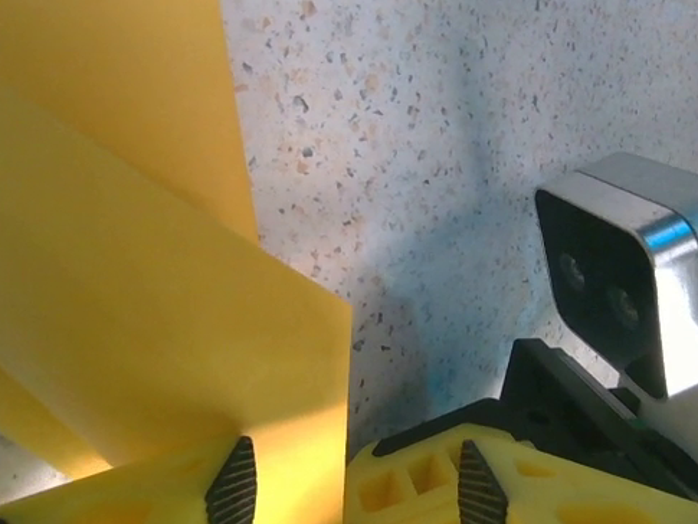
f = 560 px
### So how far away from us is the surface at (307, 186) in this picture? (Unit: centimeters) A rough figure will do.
13 centimeters.

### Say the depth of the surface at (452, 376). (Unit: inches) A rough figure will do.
About 8 inches from the camera.

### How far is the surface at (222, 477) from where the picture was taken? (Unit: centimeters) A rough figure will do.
I'd say 8 centimeters.

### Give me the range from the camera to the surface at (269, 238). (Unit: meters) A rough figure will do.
About 0.12 meters.

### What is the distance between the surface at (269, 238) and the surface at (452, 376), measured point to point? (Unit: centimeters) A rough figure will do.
10 centimeters

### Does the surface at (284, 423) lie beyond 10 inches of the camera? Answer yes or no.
No

